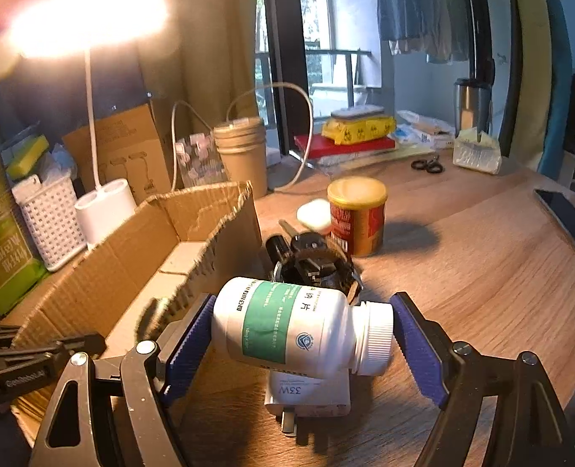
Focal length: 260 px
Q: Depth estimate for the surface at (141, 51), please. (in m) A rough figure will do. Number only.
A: 0.32
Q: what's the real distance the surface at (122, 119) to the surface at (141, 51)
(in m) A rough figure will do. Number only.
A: 0.16
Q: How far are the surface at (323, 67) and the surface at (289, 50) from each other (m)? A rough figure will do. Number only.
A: 2.03
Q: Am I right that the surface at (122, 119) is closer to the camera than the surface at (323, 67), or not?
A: Yes
